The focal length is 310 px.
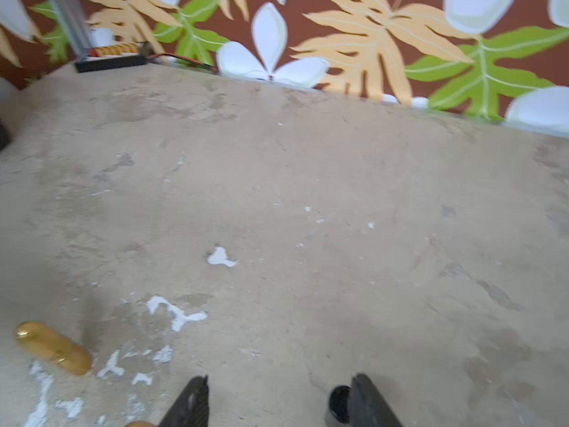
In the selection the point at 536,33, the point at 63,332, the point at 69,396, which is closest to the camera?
the point at 69,396

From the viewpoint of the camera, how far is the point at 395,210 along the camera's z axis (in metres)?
0.346

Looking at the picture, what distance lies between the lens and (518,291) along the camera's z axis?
0.280 metres

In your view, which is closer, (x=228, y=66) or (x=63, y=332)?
(x=63, y=332)

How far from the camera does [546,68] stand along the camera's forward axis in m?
0.409

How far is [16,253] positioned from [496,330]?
1.599ft

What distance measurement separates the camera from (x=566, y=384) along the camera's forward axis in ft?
0.761

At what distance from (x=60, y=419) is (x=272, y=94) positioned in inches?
18.52

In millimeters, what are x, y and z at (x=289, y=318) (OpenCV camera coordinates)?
(4, 88, 273)

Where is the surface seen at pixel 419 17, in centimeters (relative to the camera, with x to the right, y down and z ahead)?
(18.5, -25.1, 43.0)

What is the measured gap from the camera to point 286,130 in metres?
0.453

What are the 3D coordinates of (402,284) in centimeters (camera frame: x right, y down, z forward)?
(11.0, 6.2, 29.0)

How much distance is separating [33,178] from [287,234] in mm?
368

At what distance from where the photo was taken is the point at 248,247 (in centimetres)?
32.4

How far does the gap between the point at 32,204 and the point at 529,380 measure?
1.789 ft

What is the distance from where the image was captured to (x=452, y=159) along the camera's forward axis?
0.395 m

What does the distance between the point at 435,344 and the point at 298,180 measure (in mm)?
220

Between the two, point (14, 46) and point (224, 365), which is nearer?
point (224, 365)

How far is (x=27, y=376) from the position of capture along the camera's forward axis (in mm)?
252

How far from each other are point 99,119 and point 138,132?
0.090m

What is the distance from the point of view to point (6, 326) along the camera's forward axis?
282 millimetres

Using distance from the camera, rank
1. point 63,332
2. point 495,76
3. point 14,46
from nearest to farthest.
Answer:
point 63,332
point 495,76
point 14,46

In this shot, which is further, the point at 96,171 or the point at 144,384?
the point at 96,171
